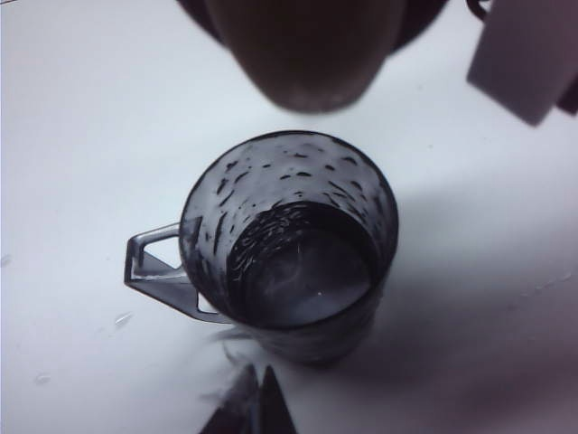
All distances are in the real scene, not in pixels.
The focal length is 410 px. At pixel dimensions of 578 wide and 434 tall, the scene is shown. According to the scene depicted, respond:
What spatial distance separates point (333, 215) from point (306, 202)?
0.016 m

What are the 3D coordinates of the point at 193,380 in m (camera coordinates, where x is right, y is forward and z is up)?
(-0.053, 0.213, -0.084)

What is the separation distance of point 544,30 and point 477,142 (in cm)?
17.7

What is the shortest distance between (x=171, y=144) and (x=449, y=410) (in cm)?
23.0

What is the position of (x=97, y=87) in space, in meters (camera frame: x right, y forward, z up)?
(-0.153, 0.316, 0.100)

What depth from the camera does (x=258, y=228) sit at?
203 millimetres

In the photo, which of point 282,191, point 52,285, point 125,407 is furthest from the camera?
point 52,285

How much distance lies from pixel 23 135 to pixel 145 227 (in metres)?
0.133

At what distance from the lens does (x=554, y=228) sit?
0.228m

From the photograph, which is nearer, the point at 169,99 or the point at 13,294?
the point at 13,294

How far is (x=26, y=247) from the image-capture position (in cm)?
25.9

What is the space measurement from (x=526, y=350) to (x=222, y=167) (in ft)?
0.560

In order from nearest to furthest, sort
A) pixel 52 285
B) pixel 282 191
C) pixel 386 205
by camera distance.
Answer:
pixel 386 205 → pixel 282 191 → pixel 52 285

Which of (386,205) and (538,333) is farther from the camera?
(538,333)

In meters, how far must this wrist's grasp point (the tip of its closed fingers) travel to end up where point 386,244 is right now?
0.076

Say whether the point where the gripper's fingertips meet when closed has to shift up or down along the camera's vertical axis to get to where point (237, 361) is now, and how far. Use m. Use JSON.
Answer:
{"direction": "down", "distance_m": 0.037}

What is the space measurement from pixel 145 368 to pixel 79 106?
0.669 feet

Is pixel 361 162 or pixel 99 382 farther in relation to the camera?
pixel 99 382

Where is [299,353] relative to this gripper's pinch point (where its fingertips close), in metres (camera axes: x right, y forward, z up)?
(0.010, 0.082, -0.021)

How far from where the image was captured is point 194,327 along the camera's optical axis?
0.739 feet

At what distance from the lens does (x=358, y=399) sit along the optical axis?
201 mm

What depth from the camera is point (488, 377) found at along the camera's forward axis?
199 mm

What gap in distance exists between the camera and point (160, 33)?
1.098 feet

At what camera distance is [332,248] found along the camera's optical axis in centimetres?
22.8

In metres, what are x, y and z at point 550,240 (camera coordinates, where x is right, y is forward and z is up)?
(0.139, 0.225, -0.013)

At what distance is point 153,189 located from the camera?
0.269 m

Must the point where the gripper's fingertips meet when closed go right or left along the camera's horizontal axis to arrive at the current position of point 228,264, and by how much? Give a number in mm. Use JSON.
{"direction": "left", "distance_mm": 23}
